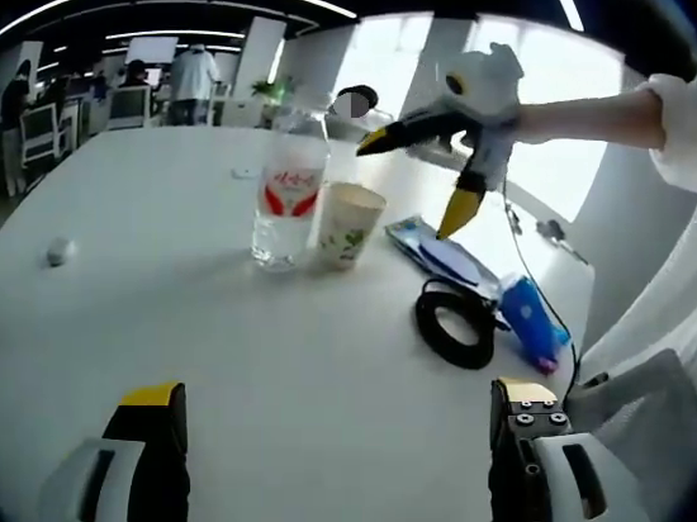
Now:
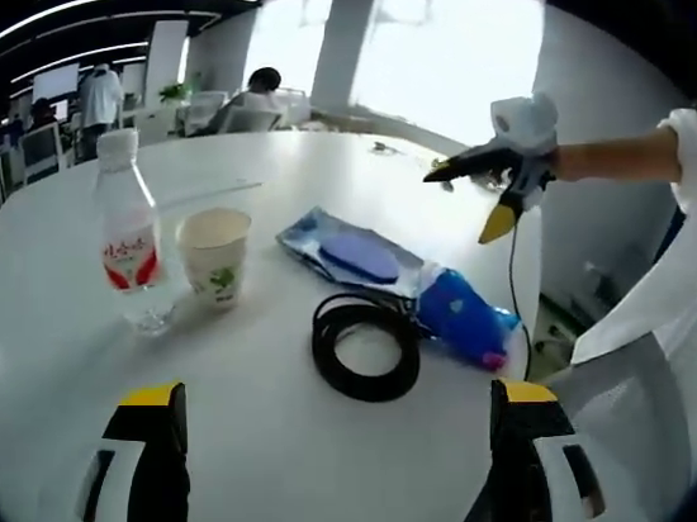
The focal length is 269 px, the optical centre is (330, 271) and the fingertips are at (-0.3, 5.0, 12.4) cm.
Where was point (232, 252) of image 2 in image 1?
[371, 219]
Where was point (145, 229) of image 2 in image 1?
[319, 171]
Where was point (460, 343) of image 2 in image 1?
[525, 344]
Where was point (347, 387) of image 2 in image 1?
[443, 348]
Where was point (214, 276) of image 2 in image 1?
[351, 234]
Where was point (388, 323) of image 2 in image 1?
[472, 314]
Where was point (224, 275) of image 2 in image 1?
[358, 236]
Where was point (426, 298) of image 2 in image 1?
[505, 299]
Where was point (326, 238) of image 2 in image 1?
[424, 240]
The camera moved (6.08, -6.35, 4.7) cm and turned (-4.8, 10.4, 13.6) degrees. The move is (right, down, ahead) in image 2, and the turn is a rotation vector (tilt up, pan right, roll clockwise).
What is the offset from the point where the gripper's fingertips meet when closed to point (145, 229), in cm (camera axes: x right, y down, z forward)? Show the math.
In image 1: (319, 171)
Lens distortion: too large to triangulate
Depth ≈ 15.5 cm
Right of the camera ≈ -13.0 cm
Down from the camera ≈ -2.9 cm
Offset = (right, down, depth) − fingertips = (-13.0, -2.9, 15.5) − (-0.3, 5.0, 12.4) = (-12.7, -7.9, 3.1) cm
Between the fingers? no
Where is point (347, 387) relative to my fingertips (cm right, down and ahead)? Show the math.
In image 1: (443, 348)
Lens distortion: small
With the camera's turn undone = (443, 348) rotated by (4.8, -10.4, -13.6) degrees = (399, 300)
Disparity in y = 300 − 387 = -87 px
Pixels from centre = 300 − 271 = 29 px
Depth = (focal length × move down − pixels from centre × move ahead) / disparity = (269 × (-6.35) − 29 × 4.7) / (-87) = (-1708.15 − 136.3) / (-87) = -1844.45 / (-87) = 21.2 cm
Right of the camera ≈ 1.5 cm
Down from the camera ≈ 9.8 cm
Offset = (right, down, depth) − fingertips = (1.5, 9.8, 21.2) − (-0.3, 5.0, 12.4) = (1.8, 4.8, 8.8) cm
Between the fingers? no
